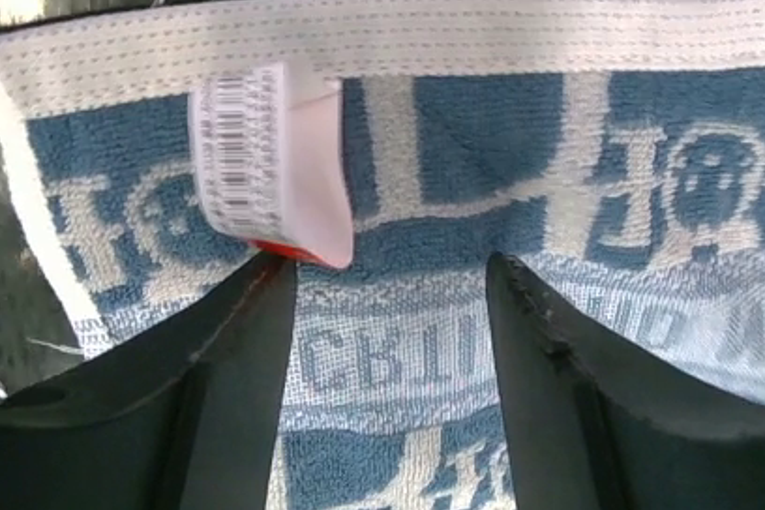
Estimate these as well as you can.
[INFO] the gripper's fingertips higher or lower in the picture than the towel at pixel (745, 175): Lower.
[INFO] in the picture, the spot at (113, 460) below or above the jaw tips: Below.
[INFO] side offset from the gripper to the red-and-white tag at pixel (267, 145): 2 centimeters to the left.
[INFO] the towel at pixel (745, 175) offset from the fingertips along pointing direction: 2 centimeters.
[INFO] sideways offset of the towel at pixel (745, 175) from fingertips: 8 centimeters to the right.
